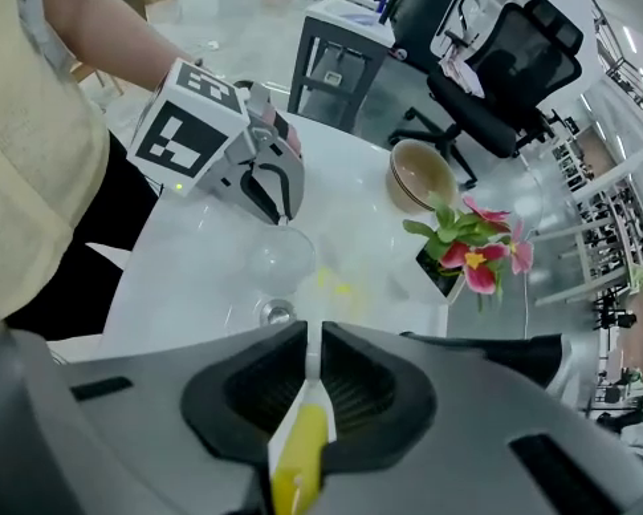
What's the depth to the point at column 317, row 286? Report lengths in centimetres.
23.8 centimetres
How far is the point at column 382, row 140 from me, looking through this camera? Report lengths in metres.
1.048 metres
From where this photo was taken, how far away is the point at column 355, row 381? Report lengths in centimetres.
8.4 centimetres
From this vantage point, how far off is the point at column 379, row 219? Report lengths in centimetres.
27.7 centimetres
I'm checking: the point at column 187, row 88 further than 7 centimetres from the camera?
yes
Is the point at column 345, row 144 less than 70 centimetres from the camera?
yes
